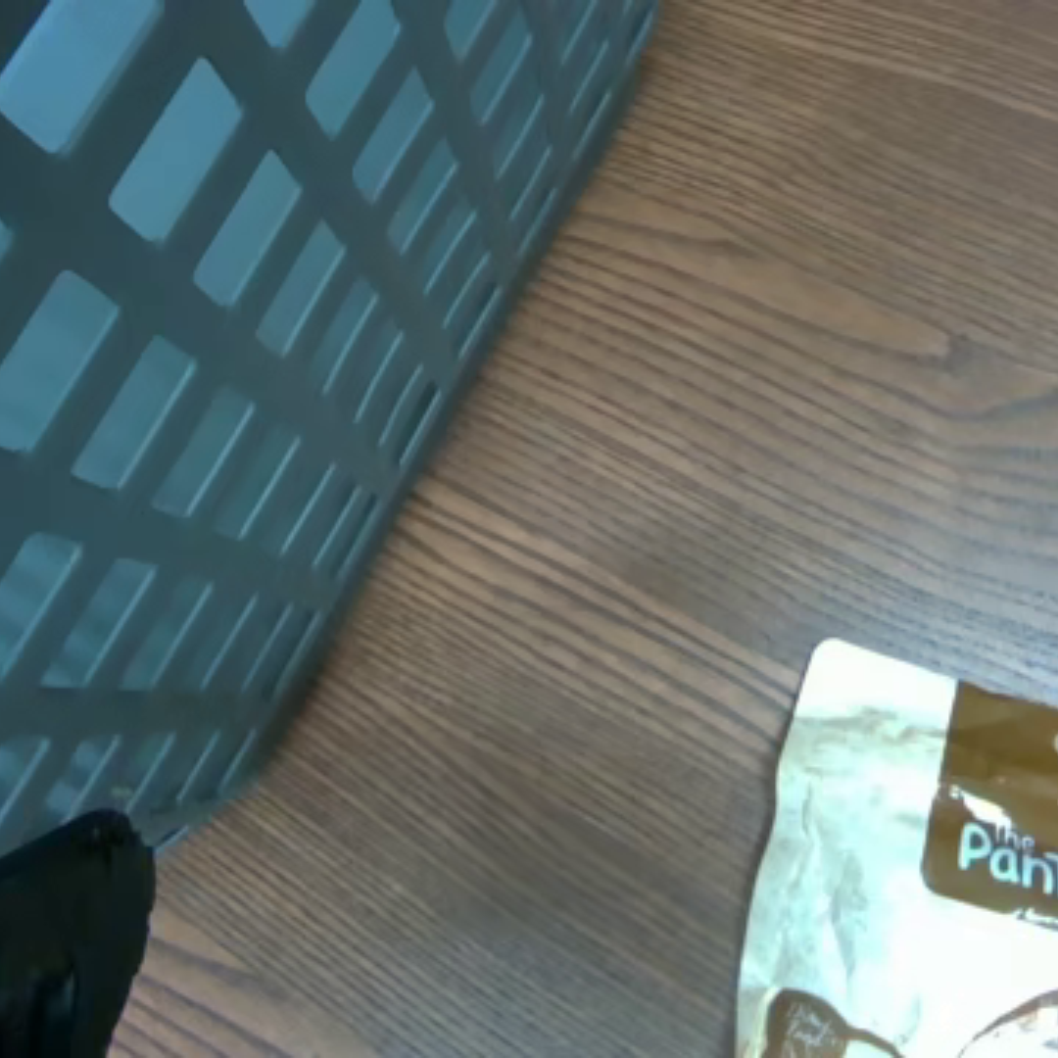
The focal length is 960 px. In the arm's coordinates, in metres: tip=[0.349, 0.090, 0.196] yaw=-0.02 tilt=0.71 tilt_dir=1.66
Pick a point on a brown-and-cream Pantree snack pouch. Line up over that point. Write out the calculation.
Brown-and-cream Pantree snack pouch: at (983, 809)
Where the gripper would land: (699, 808)
Gap right in the image ~ 0.079 m
Gap up in the image ~ 0.001 m
Image right, in the arm's axes = (cos(yaw), sin(yaw)) = (cos(-0.02), sin(-0.02)) = (1.000, -0.020)
Image up, in the arm's axes = (-sin(yaw), cos(yaw)) = (0.020, 1.000)
Move = gap right * image right + gap up * image up = 0.079 * (1.000, -0.020) + 0.001 * (0.020, 1.000) = (0.079, -0.001) m
New position = tip + move = (0.349, 0.090) + (0.079, -0.001) = (0.428, 0.089) m
Length of the move = sqrt(0.079**2 + (-0.001)**2) = 0.079 m
Lined up before the move (within 0.02 m)? 0.079 >= 0.02, so no
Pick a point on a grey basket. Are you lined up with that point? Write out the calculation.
Grey basket: at (121, 239)
Where the gripper would land: (699, 808)
Gap right in the image ~ -0.078 m
Gap up in the image ~ 0.084 m
Image right, in the arm's axes = (cos(yaw), sin(yaw)) = (cos(-0.02), sin(-0.02)) = (1.000, -0.020)
Image up, in the arm's axes = (-sin(yaw), cos(yaw)) = (0.020, 1.000)
Move = gap right * image right + gap up * image up = -0.078 * (1.000, -0.020) + 0.084 * (0.020, 1.000) = (-0.076, 0.086) m
New position = tip + move = (0.349, 0.090) + (-0.076, 0.086) = (0.273, 0.176) m
Length of the move = sqrt((-0.076)**2 + 0.086**2) = 0.115 m
Lined up (within 0.02 m)? 0.115 >= 0.02, so no
